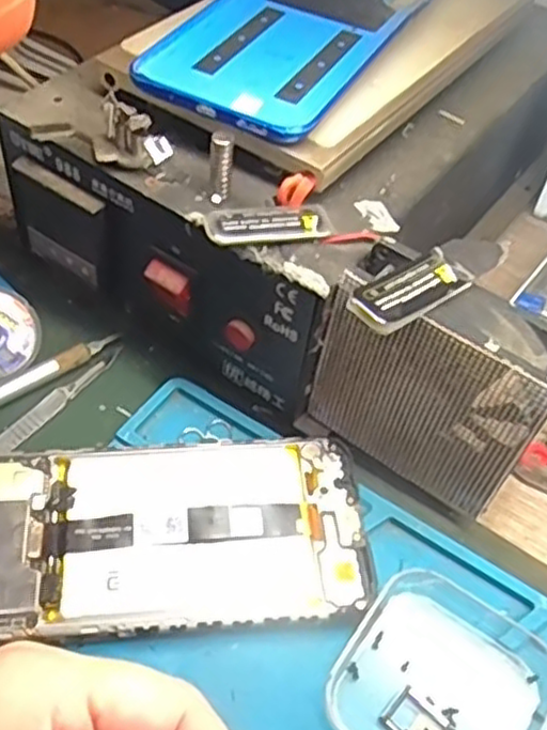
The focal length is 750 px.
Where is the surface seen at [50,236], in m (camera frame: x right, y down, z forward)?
(-0.098, -0.056, 0.327)

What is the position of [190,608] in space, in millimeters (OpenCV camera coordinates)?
(-29, 84, 258)

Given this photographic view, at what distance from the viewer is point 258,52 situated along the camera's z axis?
0.31 metres

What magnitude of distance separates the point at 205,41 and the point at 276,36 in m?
0.03

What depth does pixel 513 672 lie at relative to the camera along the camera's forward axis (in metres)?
0.26

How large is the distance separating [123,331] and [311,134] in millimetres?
126

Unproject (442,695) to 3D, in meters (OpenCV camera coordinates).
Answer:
(0.056, 0.109, 0.252)

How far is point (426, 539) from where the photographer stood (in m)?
0.29

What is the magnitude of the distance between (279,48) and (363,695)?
250 millimetres

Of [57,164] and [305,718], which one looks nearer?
[305,718]

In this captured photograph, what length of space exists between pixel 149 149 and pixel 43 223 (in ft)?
0.23

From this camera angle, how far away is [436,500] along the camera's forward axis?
30.7 centimetres

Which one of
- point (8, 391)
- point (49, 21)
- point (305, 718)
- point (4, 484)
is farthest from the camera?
point (49, 21)

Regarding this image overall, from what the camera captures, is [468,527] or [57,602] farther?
[468,527]

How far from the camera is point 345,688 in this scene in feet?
0.83

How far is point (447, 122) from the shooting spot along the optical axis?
328 millimetres

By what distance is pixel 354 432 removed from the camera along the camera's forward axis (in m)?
0.31

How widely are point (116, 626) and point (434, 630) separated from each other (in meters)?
0.11

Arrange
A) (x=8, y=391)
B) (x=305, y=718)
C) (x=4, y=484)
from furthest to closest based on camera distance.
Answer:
(x=8, y=391)
(x=4, y=484)
(x=305, y=718)

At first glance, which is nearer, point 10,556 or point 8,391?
point 10,556

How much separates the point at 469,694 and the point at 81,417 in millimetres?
184

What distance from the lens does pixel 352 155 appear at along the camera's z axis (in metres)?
0.28

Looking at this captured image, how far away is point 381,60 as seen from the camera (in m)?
0.31
